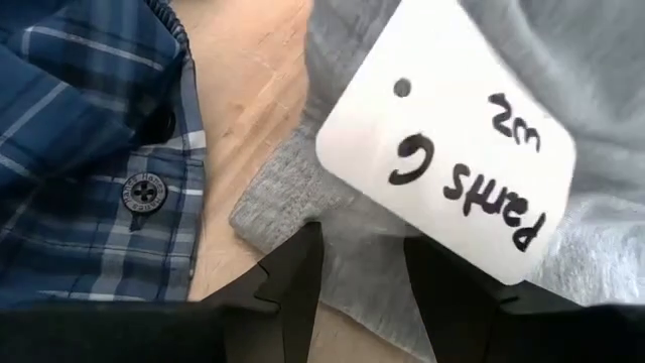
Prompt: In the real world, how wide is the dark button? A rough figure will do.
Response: 13 mm

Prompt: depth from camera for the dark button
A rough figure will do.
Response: 105 mm

